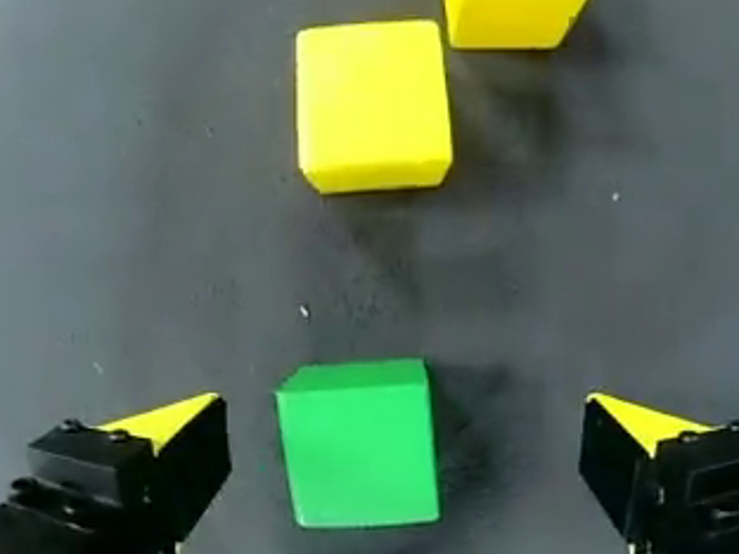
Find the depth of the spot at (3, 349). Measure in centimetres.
Approximately 13.2 cm.
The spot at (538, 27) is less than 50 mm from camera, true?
No.
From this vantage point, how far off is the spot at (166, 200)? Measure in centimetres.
Approximately 12.7 cm.
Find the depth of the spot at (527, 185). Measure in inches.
Approximately 4.7 in.
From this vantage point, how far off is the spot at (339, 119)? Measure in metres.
Approximately 0.092 m.
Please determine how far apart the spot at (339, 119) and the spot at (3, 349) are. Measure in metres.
Approximately 0.134 m.
